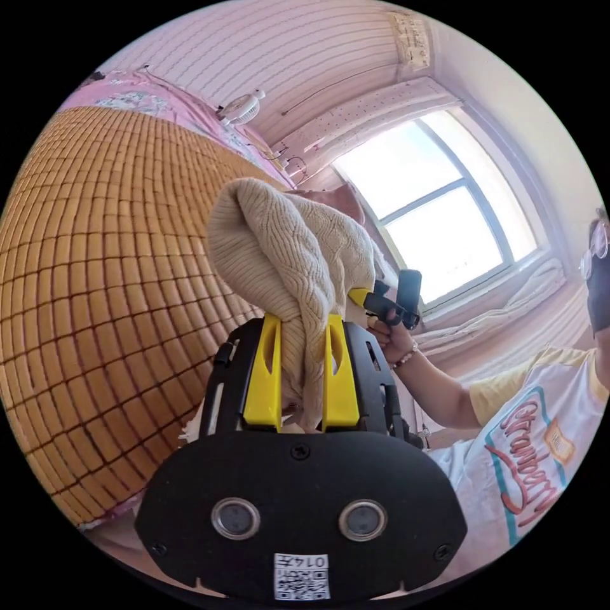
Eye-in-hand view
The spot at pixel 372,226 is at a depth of 1.506 m.
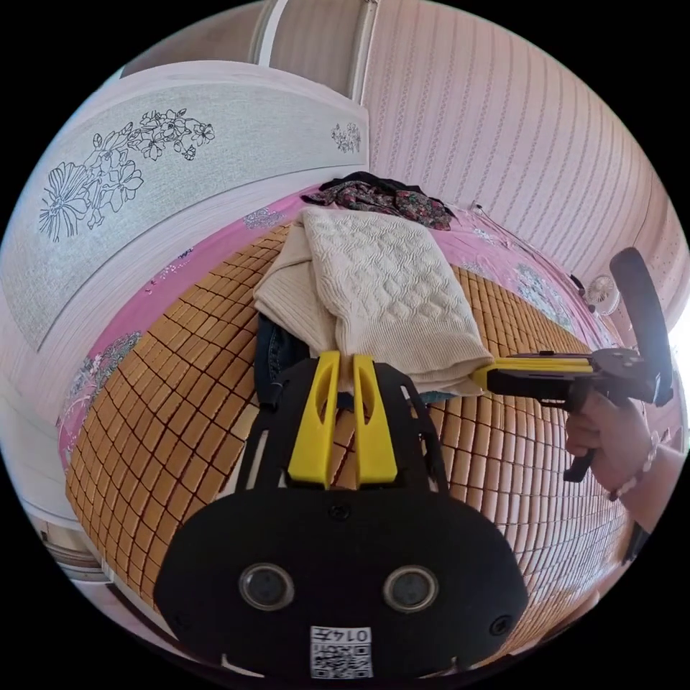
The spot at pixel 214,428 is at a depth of 0.179 m.
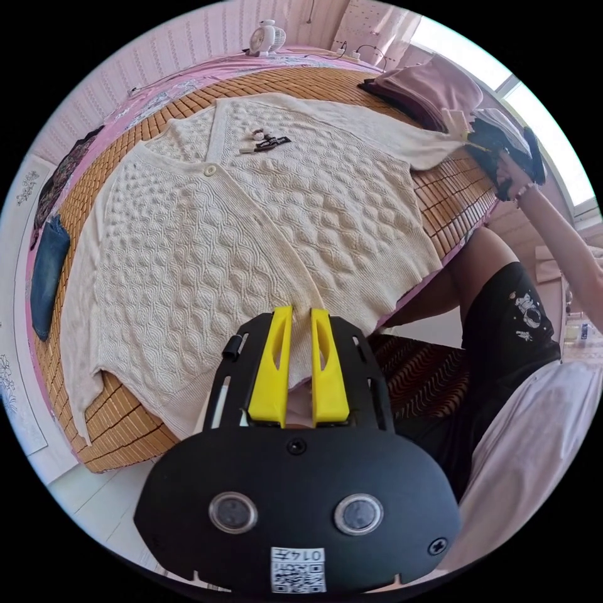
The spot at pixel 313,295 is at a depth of 0.174 m.
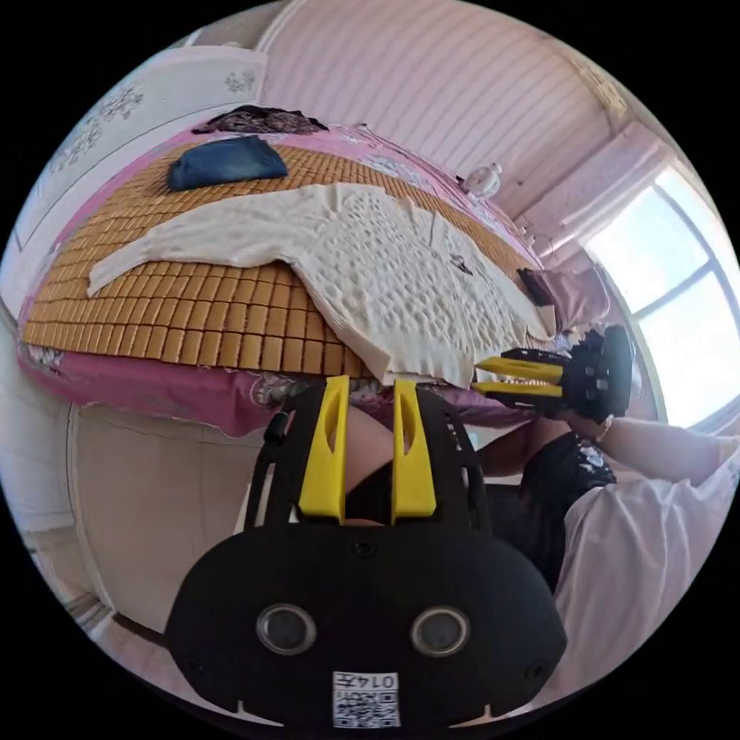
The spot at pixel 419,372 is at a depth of 0.286 m.
